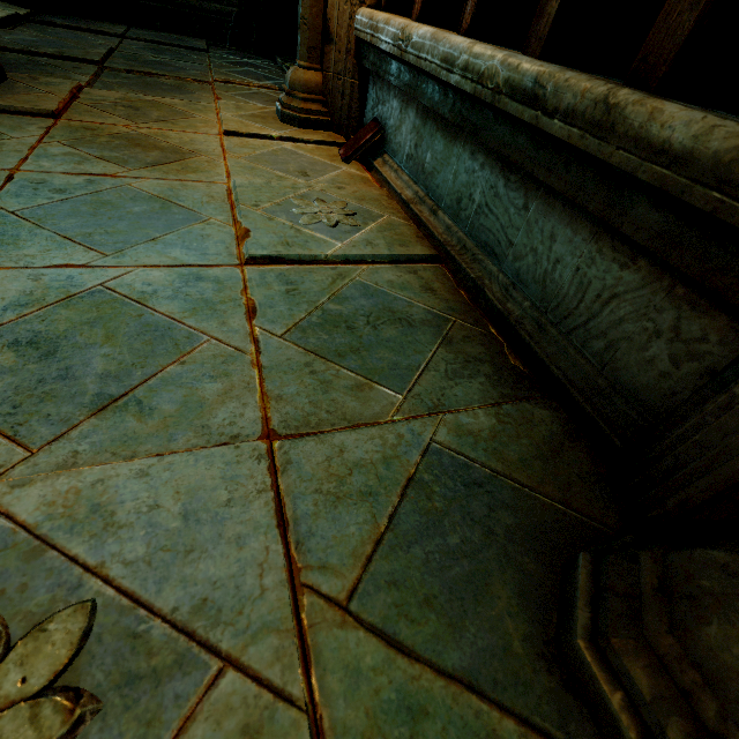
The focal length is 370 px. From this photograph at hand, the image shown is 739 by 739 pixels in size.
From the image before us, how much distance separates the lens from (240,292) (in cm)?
146

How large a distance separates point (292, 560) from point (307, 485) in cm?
17

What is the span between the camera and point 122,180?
196cm

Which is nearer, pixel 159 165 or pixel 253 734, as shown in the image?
pixel 253 734

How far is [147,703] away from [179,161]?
261 cm

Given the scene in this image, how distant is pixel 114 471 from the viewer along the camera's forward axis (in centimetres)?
85

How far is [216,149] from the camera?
8.29ft

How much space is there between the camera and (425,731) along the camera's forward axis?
643 millimetres

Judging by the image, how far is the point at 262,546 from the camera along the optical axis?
0.79m

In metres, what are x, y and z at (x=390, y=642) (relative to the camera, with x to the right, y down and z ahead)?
(0.04, 0.53, 0.72)

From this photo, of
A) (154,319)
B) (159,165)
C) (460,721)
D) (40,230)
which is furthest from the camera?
(159,165)

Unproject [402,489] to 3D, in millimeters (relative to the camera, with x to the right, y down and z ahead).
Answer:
(85, 310, 958)

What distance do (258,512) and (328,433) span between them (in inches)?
11.3

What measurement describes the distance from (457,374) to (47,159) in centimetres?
243

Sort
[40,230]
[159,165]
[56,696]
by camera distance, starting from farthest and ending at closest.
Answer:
[159,165]
[40,230]
[56,696]

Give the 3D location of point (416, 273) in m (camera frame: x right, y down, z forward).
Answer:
(0.23, -0.47, 1.82)

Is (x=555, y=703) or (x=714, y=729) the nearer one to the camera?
(x=714, y=729)

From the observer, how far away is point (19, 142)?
2.07 metres

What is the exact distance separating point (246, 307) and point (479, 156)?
52.3 inches

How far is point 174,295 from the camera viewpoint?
139 cm

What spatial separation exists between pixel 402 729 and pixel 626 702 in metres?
0.39

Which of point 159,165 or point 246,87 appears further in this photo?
point 246,87

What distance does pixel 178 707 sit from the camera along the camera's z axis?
1.98 ft
